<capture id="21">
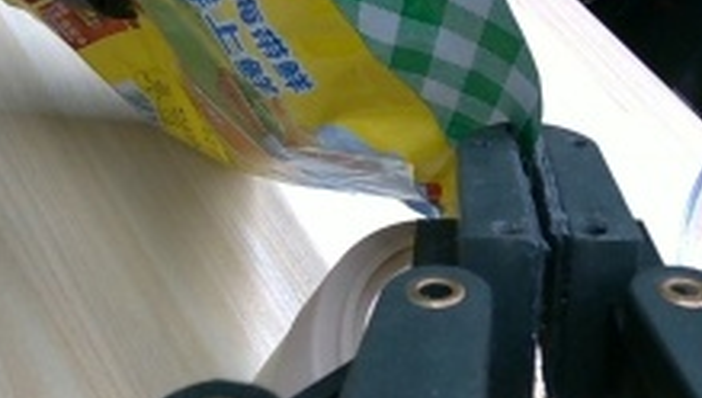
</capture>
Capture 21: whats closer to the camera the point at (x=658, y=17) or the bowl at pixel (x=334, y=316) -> bowl at pixel (x=334, y=316)
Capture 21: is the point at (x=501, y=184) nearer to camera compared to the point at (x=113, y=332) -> yes
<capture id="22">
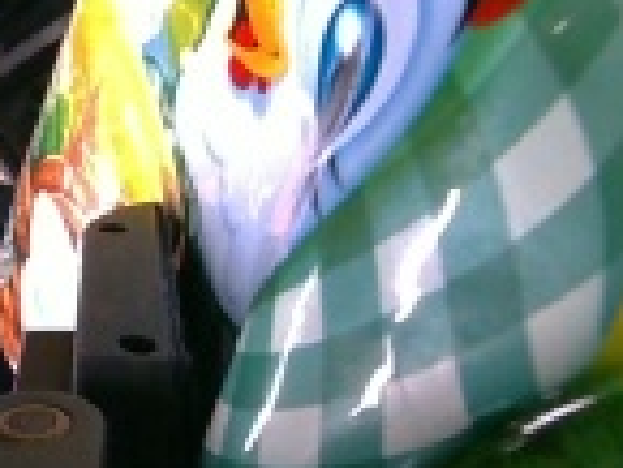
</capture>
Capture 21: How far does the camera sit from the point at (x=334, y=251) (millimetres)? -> 273
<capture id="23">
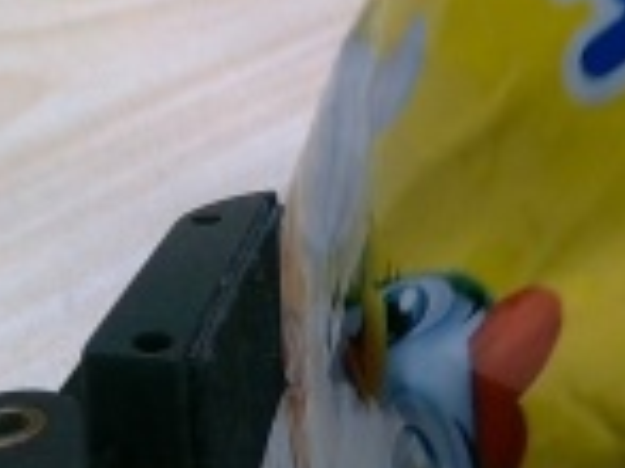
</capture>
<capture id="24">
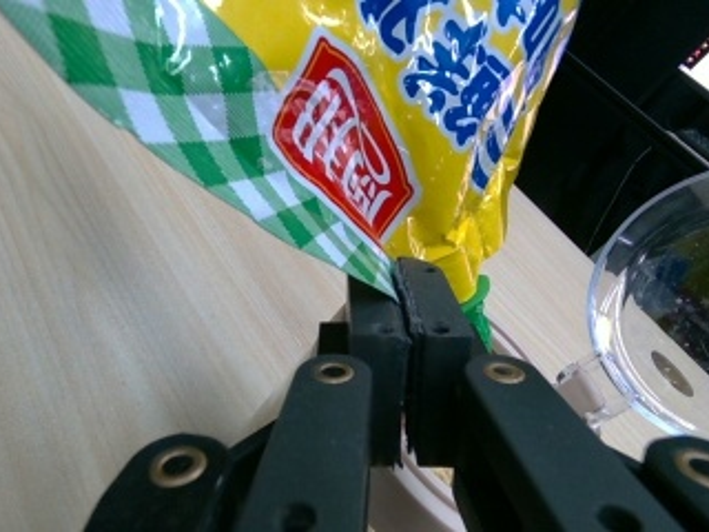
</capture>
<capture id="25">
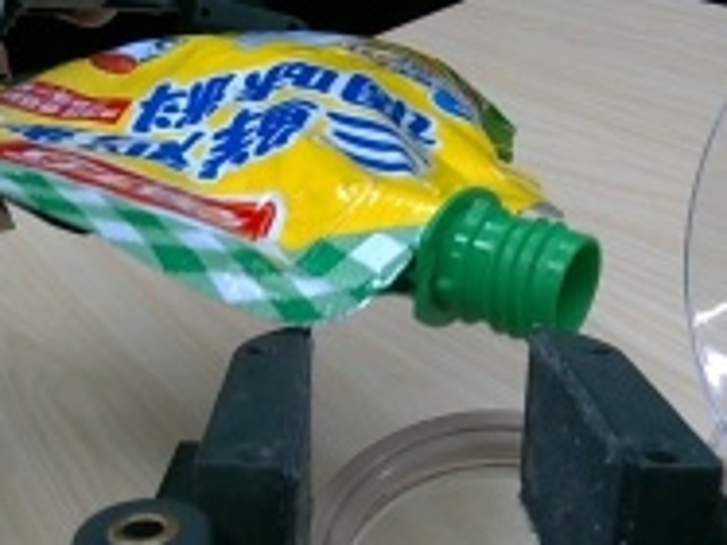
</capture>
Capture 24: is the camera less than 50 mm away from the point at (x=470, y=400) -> no
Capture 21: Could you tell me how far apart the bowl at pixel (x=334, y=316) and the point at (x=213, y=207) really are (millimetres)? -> 161
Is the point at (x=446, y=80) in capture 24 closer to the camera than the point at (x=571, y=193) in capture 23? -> no
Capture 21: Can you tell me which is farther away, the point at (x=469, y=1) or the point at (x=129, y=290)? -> point at (x=129, y=290)
